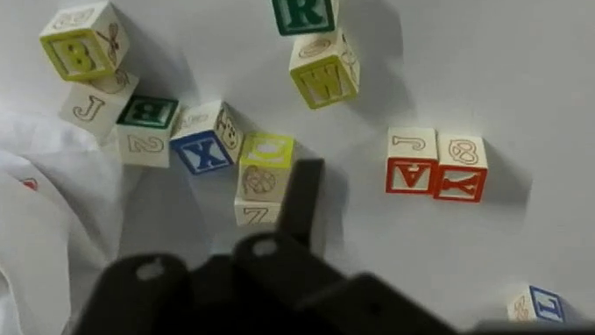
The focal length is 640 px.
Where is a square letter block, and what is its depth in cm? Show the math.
Pixel: (84, 40)
Opposite edges: (68, 8), (102, 76)
Apparent span = sqrt((102 - 68)^2 + (76 - 8)^2) = 76 px
Physical span: about 4.1 cm
Depth = focal length * physical span / apparent span = 640 * 4.1 / 76 = 34.5 cm
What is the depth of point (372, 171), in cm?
42.9
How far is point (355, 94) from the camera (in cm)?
35.5
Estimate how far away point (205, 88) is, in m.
0.388
